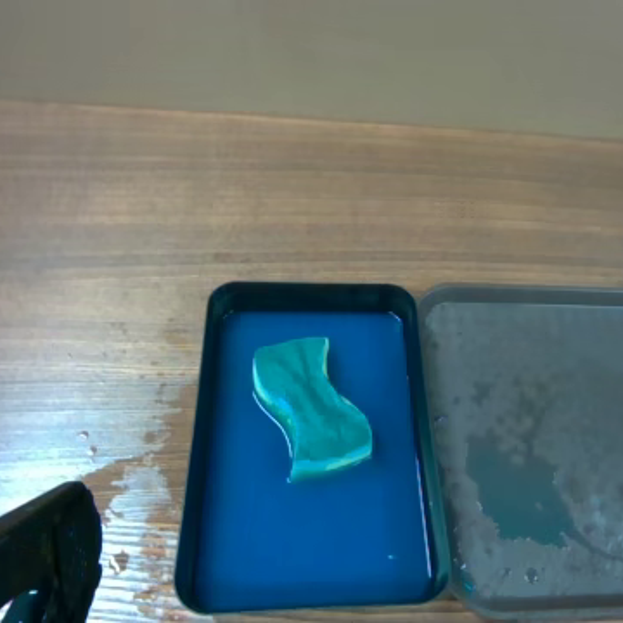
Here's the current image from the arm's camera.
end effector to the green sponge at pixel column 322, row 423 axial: 294 millimeters.
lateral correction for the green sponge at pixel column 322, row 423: Left.
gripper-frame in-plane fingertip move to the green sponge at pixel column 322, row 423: Left 45 millimeters / down 205 millimeters.
